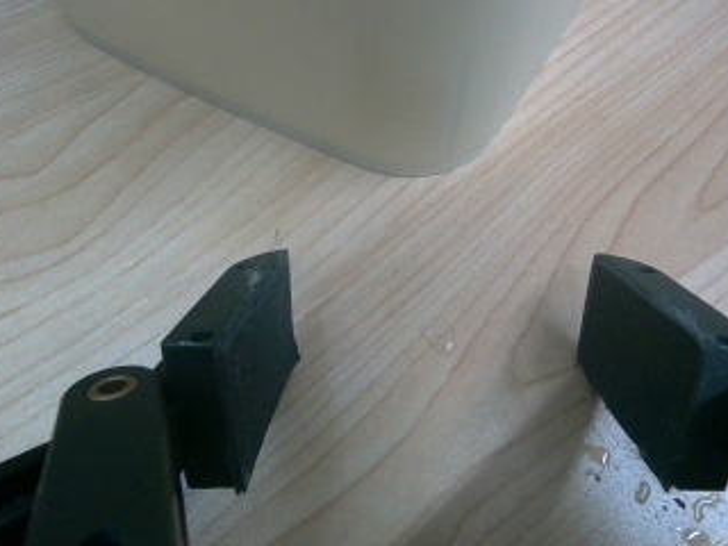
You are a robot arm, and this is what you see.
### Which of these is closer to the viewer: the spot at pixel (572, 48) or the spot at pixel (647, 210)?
spot at pixel (647, 210)

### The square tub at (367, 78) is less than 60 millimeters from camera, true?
no

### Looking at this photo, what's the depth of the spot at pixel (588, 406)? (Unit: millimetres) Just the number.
98

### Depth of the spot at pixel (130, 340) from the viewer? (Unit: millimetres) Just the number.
109

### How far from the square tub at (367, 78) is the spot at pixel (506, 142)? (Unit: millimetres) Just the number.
45

